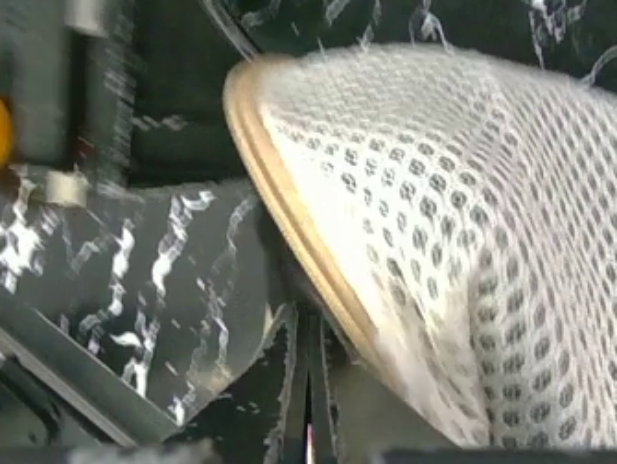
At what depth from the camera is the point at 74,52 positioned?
184mm

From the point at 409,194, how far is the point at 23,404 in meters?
0.426

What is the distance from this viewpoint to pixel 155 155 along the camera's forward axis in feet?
0.699

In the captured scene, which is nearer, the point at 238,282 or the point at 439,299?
the point at 439,299

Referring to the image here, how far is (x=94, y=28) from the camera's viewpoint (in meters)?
0.180

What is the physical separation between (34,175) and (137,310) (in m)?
0.256

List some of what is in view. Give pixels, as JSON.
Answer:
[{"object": "mesh", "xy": [547, 273]}]

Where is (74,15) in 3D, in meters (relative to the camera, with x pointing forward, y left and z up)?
(0.177, 0.058, 0.053)

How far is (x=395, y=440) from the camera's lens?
79 millimetres

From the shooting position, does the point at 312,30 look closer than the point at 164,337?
Yes

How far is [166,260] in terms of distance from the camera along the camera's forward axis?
16.67 inches

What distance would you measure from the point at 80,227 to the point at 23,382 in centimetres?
11.4

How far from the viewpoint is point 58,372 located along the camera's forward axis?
0.475 m

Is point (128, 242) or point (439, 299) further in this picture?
point (128, 242)

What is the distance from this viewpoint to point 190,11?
0.201m

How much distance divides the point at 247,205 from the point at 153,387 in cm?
12.6

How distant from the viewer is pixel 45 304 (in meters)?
0.480

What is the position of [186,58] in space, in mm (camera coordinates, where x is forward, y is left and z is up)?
(206, 35, 50)
